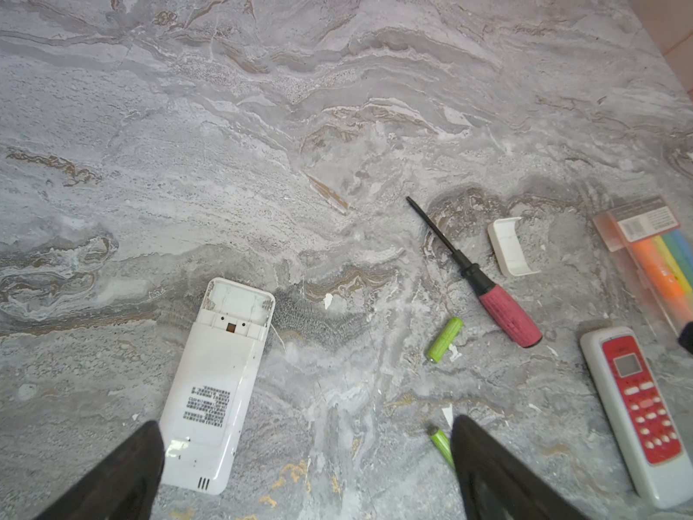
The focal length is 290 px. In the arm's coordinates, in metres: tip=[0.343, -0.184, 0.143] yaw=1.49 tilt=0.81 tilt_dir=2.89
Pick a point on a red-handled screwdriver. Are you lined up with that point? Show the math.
Red-handled screwdriver: at (511, 318)
Spot straight below the gripper: (272, 402)
Error right in the image ≈ 0.201 m
Error up in the image ≈ 0.058 m
Image right, in the arm's axes = (cos(yaw), sin(yaw)) = (cos(1.49), sin(1.49)) = (0.081, 0.997)
Image up, in the arm's axes = (-sin(yaw), cos(yaw)) = (-0.997, 0.081)
Move = error right × image right + error up × image up = 0.201 × (0.081, 0.997) + 0.058 × (-0.997, 0.081) = (-0.042, 0.205) m
Goal = tip + move = (0.343, -0.184) + (-0.042, 0.205) = (0.301, 0.021) m
Length of the move = √((-0.042)² + 0.205²) = 0.209 m
Lined up (within 0.02 m)? 0.209 ≥ 0.02, so no
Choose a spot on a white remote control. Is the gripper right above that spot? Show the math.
White remote control: at (624, 381)
Spot straight below the gripper: (272, 402)
Error right in the image ≈ 0.308 m
Error up in the image ≈ 0.010 m
Image right, in the arm's axes = (cos(yaw), sin(yaw)) = (cos(1.49), sin(1.49)) = (0.081, 0.997)
Image up, in the arm's axes = (-sin(yaw), cos(yaw)) = (-0.997, 0.081)
Move = error right × image right + error up × image up = 0.308 × (0.081, 0.997) + 0.010 × (-0.997, 0.081) = (0.015, 0.308) m
Goal = tip + move = (0.343, -0.184) + (0.015, 0.308) = (0.358, 0.124) m
Length of the move = √(0.015² + 0.308²) = 0.308 m
Lined up (within 0.02 m)? 0.308 ≥ 0.02, so no
